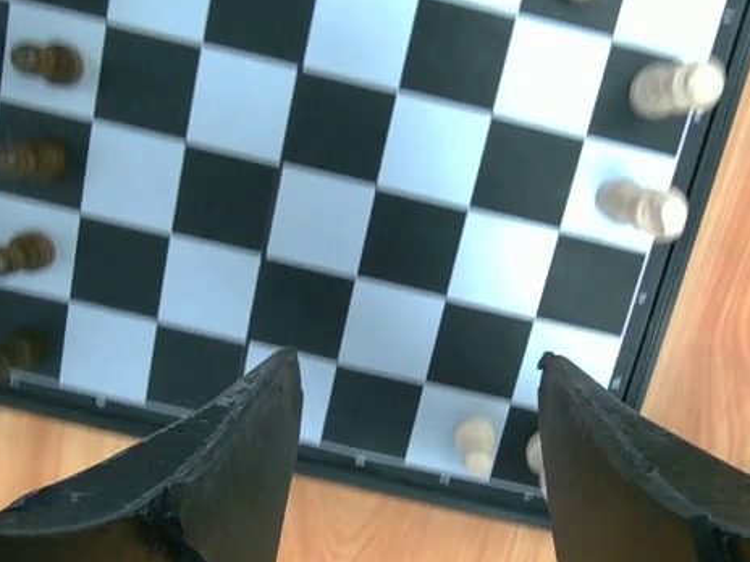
### How far are the tips of the gripper jaws from the board seen at [345, 125] (cm)?
13.5 centimeters.

